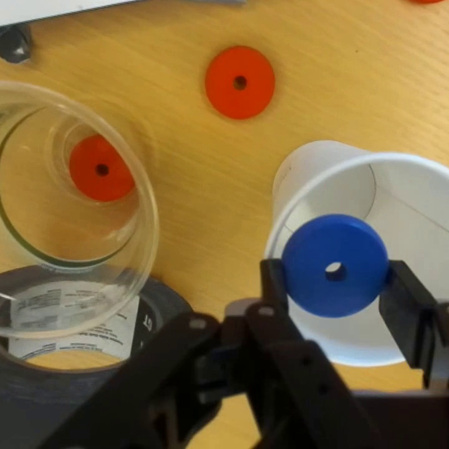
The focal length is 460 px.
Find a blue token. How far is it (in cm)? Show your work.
Pixel: (333, 251)
Opposite edges: (328, 215), (343, 316)
Span in pixels = √((343 - 328)² + (316 - 215)²) = 102 px
Physical span ≈ 3.8 cm
Depth = focal length × physical span / span in pixels = 460 × 3.8 / 102 = 17.1 cm
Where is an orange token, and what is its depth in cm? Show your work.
Pixel: (239, 77)
Opposite edges: (240, 46), (240, 119)
Span in pixels = 119 - 46 = 73 px
Physical span ≈ 3.7 cm
Depth = focal length × physical span / span in pixels = 460 × 3.7 / 73 = 23.3 cm
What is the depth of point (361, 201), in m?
0.271
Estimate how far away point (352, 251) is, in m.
0.161
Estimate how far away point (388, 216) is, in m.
0.246
